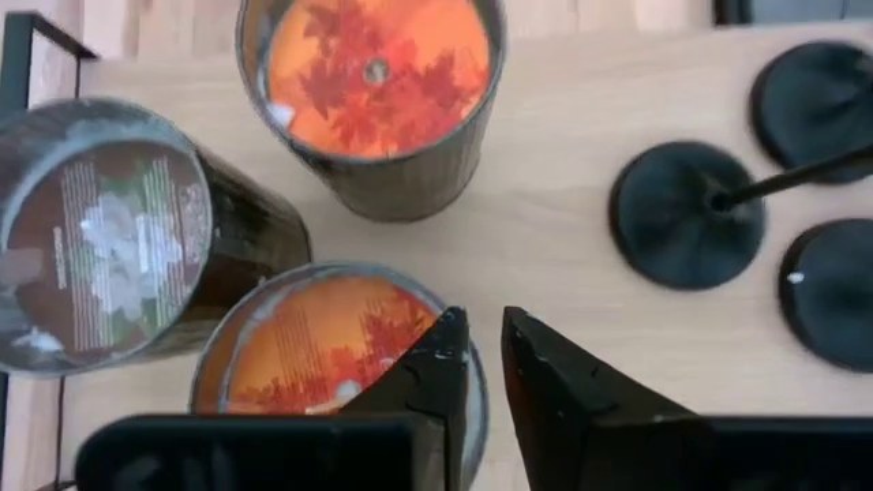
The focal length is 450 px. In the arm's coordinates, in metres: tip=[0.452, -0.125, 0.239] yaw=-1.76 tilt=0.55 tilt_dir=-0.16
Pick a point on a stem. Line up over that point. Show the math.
Stem: at (805, 175)
Going straight down, the gripper lands at: (466, 329)
Gap right in the image ≈ 0.105 m
Gap up in the image ≈ 0.047 m
Image right, in the arm's axes = (cos(yaw), sin(yaw)) = (cos(-1.76), sin(-1.76)) = (-0.188, -0.982)
Image up, in the arm's axes = (-sin(yaw), cos(yaw)) = (0.982, -0.188)
Move = gap right × image right + gap up × image up = 0.105 × (-0.188, -0.982) + 0.047 × (0.982, -0.188) = (0.026, -0.112) m
Target = tip + move = (0.452, -0.125) + (0.026, -0.112) = (0.478, -0.237) m
Distance to move = √(0.026² + (-0.112)²) = 0.115 m
Already lined up (within 0.02 m)? 0.115 ≥ 0.02, so no
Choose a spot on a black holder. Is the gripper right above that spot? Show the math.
Black holder: at (25, 25)
Going straight down, the gripper lands at: (466, 329)
Gap right in the image ≈ -0.184 m
Gap up in the image ≈ 0.124 m
Image right, in the arm's axes = (cos(yaw), sin(yaw)) = (cos(-1.76), sin(-1.76)) = (-0.188, -0.982)
Image up, in the arm's axes = (-sin(yaw), cos(yaw)) = (0.982, -0.188)
Move = gap right × image right + gap up × image up = -0.184 × (-0.188, -0.982) + 0.124 × (0.982, -0.188) = (0.156, 0.157) m
Target = tip + move = (0.452, -0.125) + (0.156, 0.157) = (0.608, 0.032) m
Distance to move = √(0.156² + 0.157²) = 0.221 m
Lined up (within 0.02 m)? 0.221 ≥ 0.02, so no
